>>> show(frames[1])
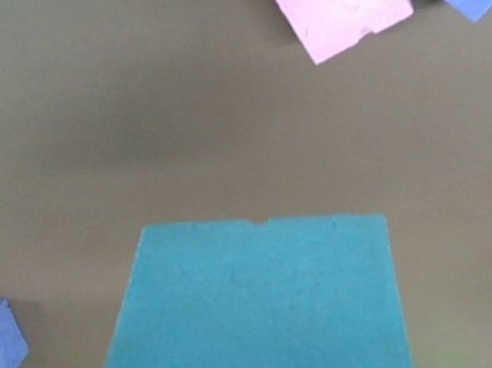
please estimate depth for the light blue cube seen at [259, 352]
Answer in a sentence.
It's 0.128 meters away.
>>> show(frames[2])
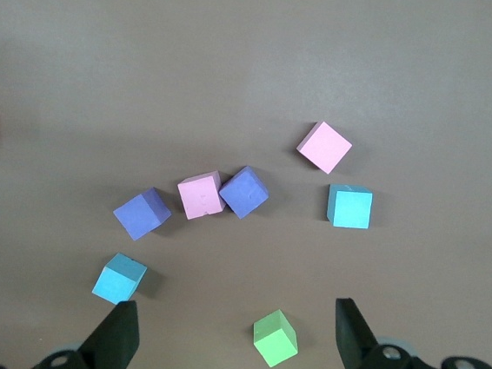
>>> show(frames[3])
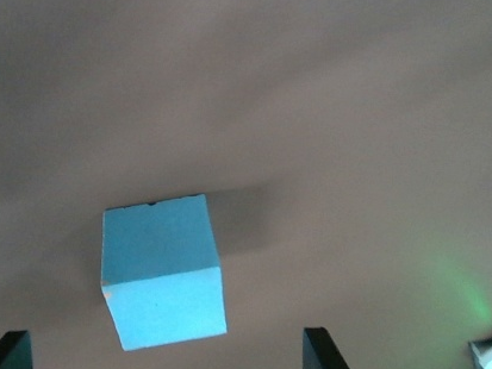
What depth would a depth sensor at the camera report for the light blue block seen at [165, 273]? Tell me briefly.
About 0.234 meters from the camera.
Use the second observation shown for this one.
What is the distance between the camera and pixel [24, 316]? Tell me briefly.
Maybe 0.690 meters.
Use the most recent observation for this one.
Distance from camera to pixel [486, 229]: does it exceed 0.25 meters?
yes
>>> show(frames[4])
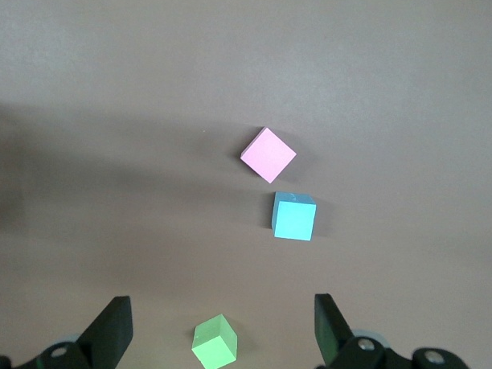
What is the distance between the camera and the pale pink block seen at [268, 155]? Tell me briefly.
Somewhere near 0.459 meters.
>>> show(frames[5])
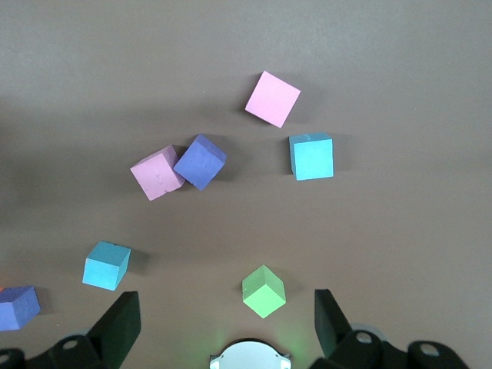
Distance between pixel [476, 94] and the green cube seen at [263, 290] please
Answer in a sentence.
I'd say 0.489 meters.
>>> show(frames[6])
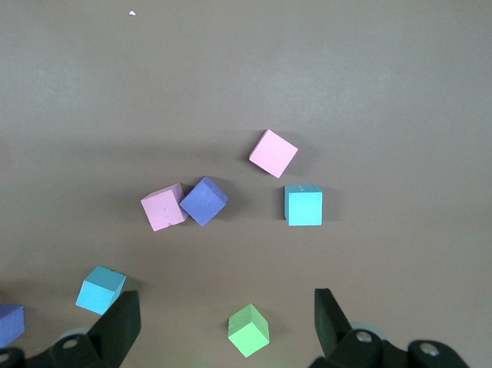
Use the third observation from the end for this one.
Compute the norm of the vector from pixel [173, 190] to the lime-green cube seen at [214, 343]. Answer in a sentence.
The distance is about 0.278 meters.
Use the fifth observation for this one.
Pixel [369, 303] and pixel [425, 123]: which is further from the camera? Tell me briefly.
Probably pixel [369, 303].
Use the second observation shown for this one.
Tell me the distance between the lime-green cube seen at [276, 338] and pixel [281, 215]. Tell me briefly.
About 0.219 meters, straight-line.
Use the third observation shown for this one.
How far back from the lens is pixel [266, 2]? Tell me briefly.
0.213 meters.
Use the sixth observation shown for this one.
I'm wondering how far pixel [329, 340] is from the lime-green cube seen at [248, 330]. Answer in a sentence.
They're about 0.505 meters apart.
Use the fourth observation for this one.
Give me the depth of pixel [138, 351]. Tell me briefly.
Roughly 0.619 meters.
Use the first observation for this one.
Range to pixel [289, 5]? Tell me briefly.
Somewhere near 0.322 meters.
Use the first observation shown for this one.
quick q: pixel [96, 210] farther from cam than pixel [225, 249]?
yes
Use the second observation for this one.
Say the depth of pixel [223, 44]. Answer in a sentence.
Its depth is about 0.559 meters.
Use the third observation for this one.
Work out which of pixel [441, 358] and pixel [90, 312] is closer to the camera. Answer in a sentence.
Pixel [90, 312] is closest.
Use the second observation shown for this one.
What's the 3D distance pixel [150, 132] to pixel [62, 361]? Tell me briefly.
About 0.527 meters apart.
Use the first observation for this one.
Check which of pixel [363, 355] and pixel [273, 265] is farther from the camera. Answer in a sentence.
That's pixel [273, 265].
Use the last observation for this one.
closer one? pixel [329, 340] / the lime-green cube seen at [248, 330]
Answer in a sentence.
It looks like pixel [329, 340] is nearer.
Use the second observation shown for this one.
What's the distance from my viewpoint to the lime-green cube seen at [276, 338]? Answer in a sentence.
I'd estimate 0.601 meters.
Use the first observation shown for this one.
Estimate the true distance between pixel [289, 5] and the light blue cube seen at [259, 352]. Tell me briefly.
About 0.233 meters apart.
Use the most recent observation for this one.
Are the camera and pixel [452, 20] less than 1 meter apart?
yes
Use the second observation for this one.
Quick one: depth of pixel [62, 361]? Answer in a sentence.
I'd estimate 0.104 meters.
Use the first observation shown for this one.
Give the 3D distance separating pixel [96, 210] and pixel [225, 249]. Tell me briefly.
Straight line: 0.362 meters.
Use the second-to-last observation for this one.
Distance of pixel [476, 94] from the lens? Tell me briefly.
Depth: 0.476 meters.
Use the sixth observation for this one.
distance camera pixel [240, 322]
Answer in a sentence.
That's 0.595 meters.
